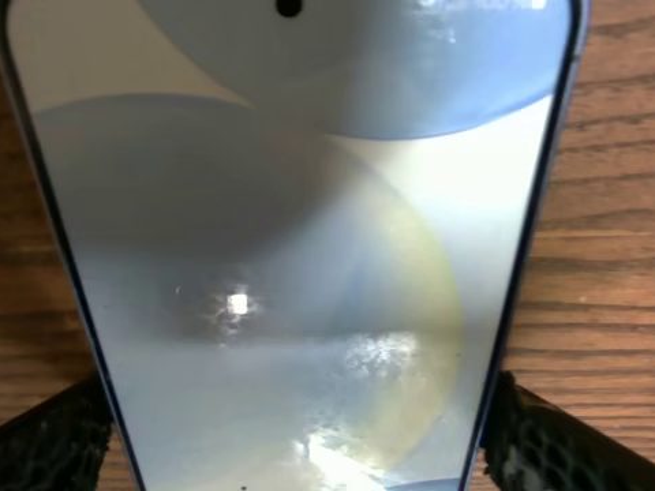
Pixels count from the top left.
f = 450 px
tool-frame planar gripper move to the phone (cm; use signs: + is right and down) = (+0, -6)
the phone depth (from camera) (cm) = 6
